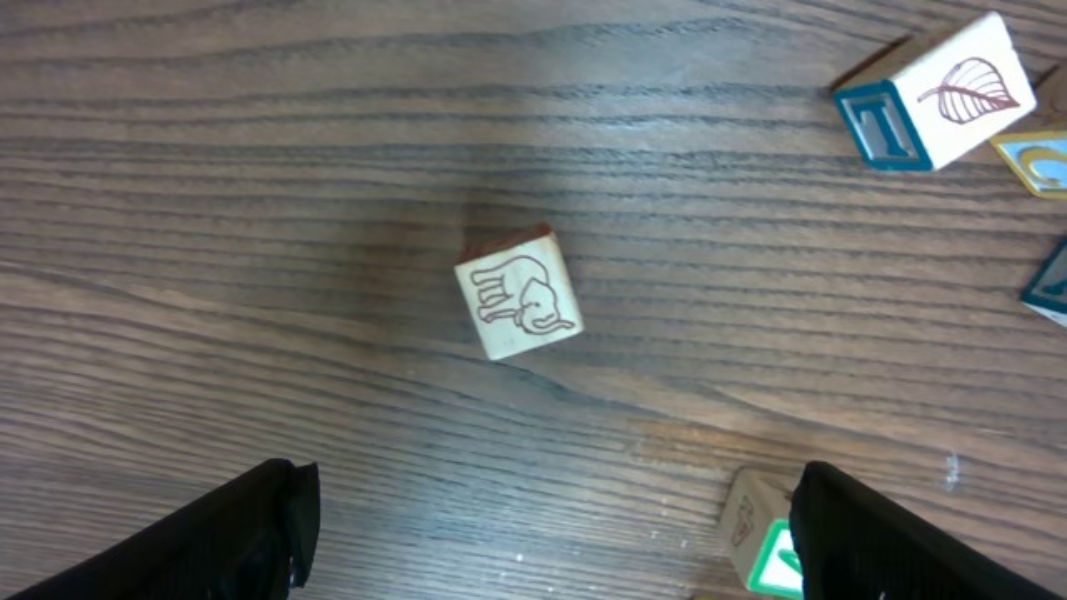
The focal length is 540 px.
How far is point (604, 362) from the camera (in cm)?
19.3
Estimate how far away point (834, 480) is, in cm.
8.4
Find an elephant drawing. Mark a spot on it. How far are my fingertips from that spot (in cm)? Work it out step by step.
Where the fingertips would meet: pixel (530, 493), depth ~ 9.5 cm
Elephant drawing: pixel (517, 294), depth ~ 15.4 cm
Forward = object depth - fingertip depth = 15.4 - 9.5 = 5.9 cm
Right of the fingertips ~ -0.4 cm
Down from the fingertips ~ -3.6 cm
Straight-line distance = sqrt(forward**2 + right**2 + down**2) = sqrt(5.9**2 + (-0.4)**2 + (-3.6)**2) = 6.9 cm
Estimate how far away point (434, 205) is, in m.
0.177
